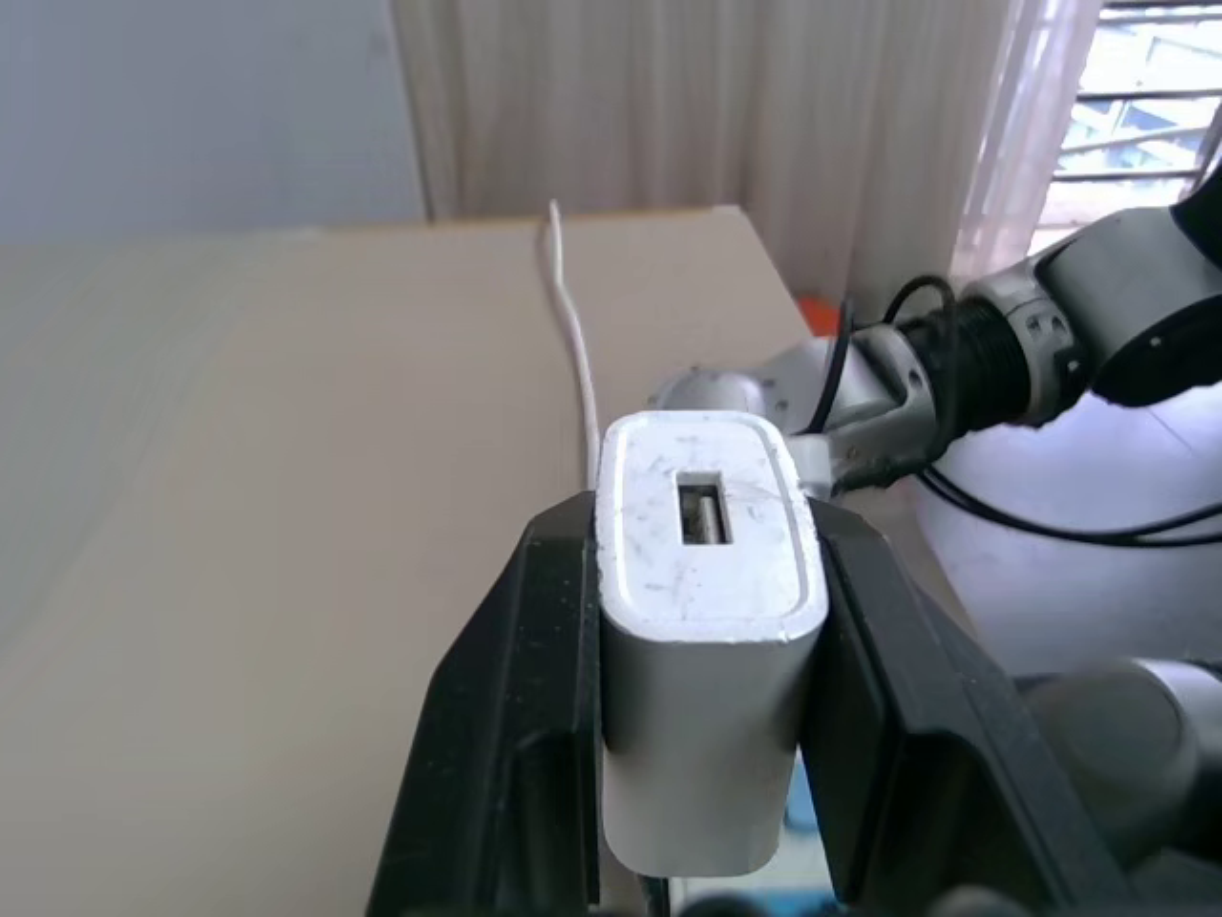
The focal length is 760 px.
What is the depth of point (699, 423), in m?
0.092
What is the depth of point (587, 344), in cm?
47.8
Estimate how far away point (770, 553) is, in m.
0.075
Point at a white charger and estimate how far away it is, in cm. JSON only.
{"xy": [701, 629], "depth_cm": 6.9}
